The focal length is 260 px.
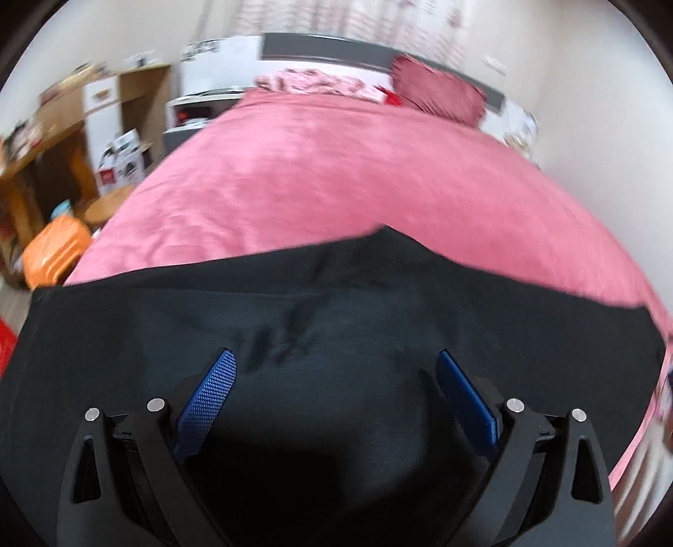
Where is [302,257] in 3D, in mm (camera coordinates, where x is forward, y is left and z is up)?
(167, 22, 15)

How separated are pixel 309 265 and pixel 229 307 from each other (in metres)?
0.057

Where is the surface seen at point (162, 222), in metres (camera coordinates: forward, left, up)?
(0.206, 0.169, 0.056)

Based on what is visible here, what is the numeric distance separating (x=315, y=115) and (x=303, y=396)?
655 millimetres

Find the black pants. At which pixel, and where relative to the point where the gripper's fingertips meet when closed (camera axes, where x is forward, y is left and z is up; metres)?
[337, 320], offset (0.018, -0.001, 0.012)

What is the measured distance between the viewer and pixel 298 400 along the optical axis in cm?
11.4

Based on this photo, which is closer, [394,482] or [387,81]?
[394,482]

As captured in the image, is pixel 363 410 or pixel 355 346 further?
pixel 355 346

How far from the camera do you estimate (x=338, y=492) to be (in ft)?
0.268

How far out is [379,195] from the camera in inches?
11.09

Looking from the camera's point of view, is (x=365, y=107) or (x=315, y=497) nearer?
(x=315, y=497)

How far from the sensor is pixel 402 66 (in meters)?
1.181

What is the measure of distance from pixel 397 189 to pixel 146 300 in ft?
0.946

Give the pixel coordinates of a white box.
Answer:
[122,162]

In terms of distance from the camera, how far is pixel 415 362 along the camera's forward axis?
0.443 feet

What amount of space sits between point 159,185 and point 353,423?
13.31 inches

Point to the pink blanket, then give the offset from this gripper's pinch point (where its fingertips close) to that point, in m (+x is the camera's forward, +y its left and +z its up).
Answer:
(337, 177), offset (0.167, -0.001, 0.159)

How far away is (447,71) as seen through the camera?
4.012 feet

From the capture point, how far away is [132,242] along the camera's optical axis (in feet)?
0.610

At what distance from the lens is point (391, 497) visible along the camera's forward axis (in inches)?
3.19
